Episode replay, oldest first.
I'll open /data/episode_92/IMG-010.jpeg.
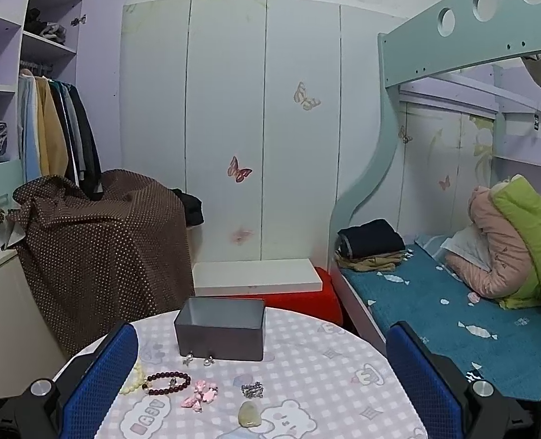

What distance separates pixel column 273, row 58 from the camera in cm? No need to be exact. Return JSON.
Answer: {"value_cm": 142}
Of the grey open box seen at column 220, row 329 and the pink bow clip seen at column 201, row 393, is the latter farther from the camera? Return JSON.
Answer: {"value": false}
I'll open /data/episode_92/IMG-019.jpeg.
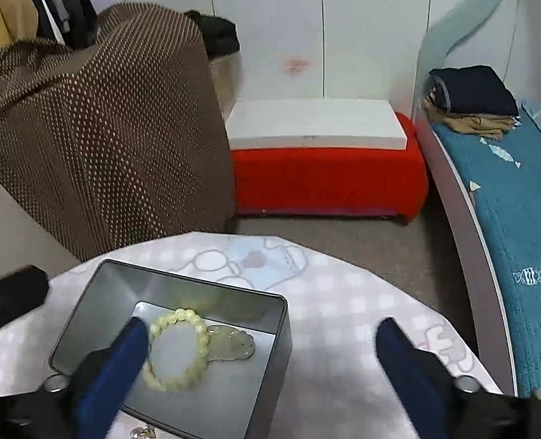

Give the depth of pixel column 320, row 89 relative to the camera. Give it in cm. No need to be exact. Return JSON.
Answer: {"value_cm": 115}
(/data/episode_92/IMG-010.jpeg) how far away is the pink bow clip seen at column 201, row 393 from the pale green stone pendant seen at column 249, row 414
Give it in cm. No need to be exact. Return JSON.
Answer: {"value_cm": 8}
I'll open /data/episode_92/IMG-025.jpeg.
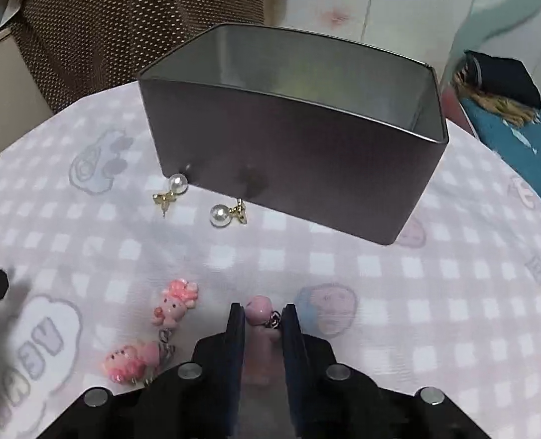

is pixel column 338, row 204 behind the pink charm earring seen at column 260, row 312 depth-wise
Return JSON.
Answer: {"value": true}
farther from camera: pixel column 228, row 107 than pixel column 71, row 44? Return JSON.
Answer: {"value": false}
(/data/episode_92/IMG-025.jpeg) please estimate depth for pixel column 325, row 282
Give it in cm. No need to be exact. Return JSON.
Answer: {"value_cm": 14}
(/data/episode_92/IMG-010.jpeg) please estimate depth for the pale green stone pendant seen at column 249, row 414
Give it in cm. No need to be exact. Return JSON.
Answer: {"value_cm": 34}
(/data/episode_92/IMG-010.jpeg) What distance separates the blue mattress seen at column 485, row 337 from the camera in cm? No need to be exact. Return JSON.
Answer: {"value_cm": 85}
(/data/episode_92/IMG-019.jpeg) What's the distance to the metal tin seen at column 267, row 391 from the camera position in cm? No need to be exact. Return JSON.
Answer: {"value_cm": 15}
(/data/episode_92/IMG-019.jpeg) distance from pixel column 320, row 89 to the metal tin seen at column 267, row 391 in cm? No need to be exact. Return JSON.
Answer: {"value_cm": 119}
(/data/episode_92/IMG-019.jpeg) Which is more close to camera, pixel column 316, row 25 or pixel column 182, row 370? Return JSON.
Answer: {"value": "pixel column 182, row 370"}
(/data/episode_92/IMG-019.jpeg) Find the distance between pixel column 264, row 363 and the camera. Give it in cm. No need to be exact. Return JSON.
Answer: {"value_cm": 21}
